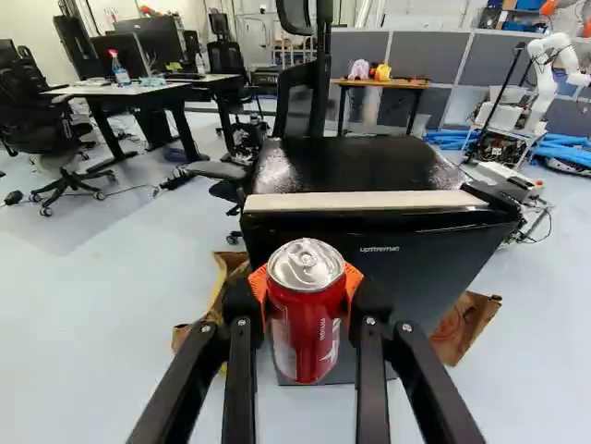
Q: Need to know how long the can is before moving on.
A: 11.8 cm
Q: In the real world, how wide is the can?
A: 4.8 cm
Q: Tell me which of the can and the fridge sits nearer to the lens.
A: the can
